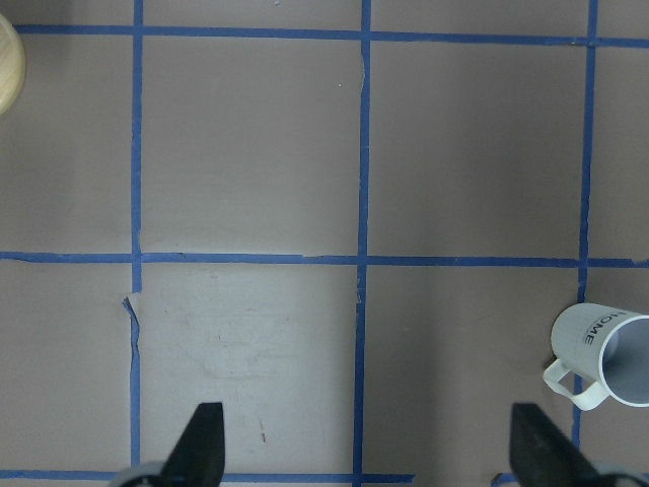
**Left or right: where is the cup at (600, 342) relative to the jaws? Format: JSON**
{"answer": "right"}

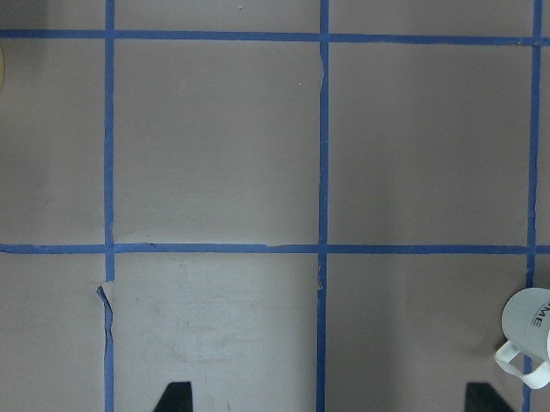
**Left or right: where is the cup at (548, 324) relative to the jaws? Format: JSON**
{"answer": "right"}

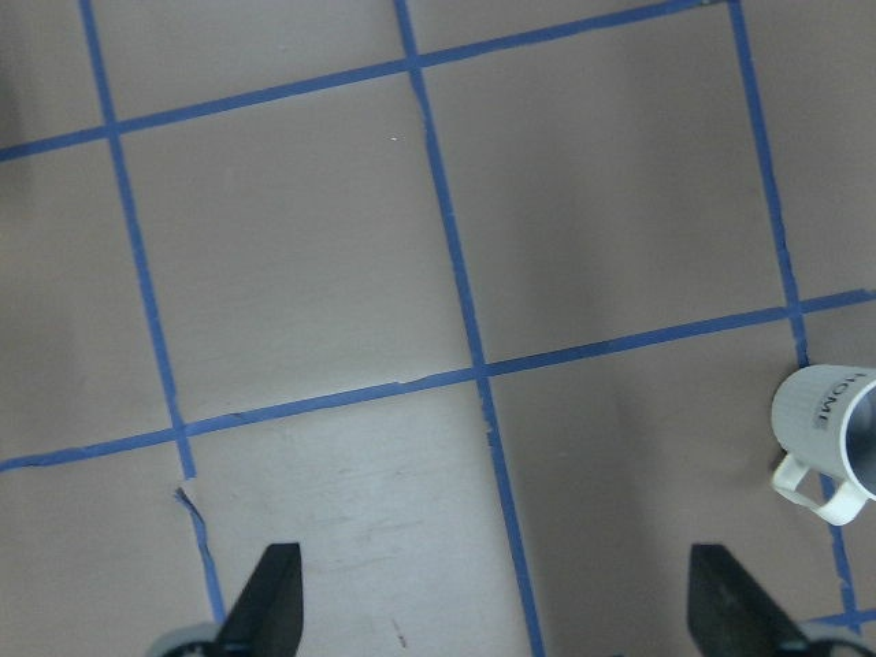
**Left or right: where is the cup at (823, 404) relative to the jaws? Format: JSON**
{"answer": "right"}

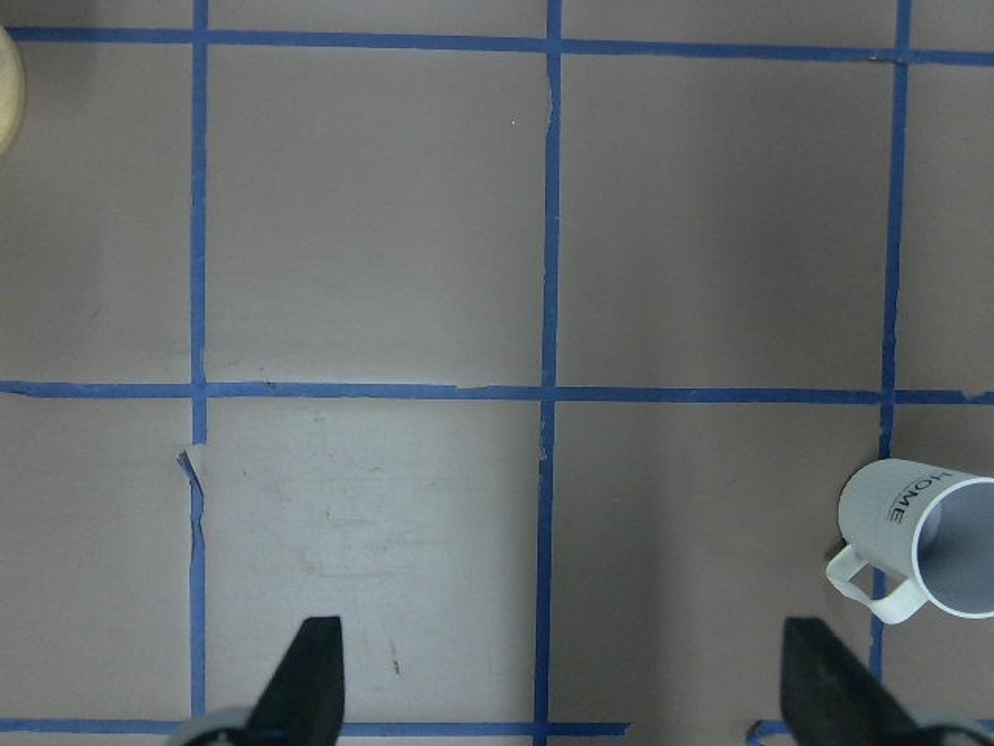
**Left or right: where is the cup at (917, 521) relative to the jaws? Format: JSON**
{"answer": "right"}

